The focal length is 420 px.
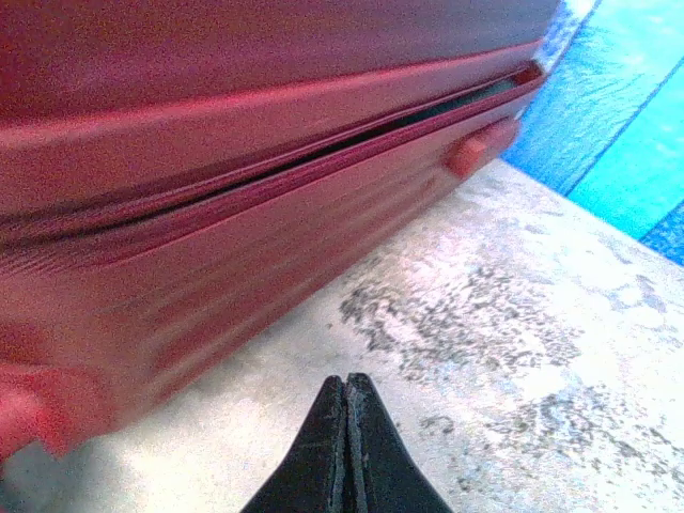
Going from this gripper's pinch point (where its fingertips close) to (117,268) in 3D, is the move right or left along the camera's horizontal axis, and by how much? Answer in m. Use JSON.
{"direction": "left", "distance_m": 0.055}

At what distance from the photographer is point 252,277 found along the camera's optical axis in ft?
0.540

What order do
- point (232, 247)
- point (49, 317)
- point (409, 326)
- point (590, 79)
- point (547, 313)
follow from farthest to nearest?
point (590, 79) > point (547, 313) > point (409, 326) > point (232, 247) > point (49, 317)

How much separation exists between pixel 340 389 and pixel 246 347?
0.537 ft

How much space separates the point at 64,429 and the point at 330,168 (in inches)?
4.96

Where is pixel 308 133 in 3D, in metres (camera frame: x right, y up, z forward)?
(-0.011, 0.038, 0.132)

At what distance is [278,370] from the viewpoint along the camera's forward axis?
0.761 feet

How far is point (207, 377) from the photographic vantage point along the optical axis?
21.7 centimetres

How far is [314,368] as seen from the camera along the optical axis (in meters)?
0.240

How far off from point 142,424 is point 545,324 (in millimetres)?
283

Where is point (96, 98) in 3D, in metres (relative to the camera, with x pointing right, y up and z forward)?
(-0.046, 0.029, 0.077)

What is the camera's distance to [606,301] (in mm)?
367

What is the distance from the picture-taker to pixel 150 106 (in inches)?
3.41

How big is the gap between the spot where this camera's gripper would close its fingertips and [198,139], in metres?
0.069

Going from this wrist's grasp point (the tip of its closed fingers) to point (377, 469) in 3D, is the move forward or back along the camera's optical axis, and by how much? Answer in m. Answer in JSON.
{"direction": "back", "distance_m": 0.039}

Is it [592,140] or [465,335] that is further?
[592,140]

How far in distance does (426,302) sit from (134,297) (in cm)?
22.3

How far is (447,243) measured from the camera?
0.355 m

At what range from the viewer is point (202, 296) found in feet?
0.471

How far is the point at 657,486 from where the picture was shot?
25.4cm

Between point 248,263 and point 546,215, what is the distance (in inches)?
14.93

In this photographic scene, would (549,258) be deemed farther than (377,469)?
Yes

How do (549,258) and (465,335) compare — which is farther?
(549,258)

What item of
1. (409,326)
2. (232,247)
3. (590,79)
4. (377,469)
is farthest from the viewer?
(590,79)

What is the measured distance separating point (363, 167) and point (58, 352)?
0.393 feet

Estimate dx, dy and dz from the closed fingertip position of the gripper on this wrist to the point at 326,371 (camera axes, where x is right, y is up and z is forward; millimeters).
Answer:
(-10, -35, 145)

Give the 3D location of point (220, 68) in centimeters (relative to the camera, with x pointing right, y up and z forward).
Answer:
(-2.8, 4.3, 9.6)
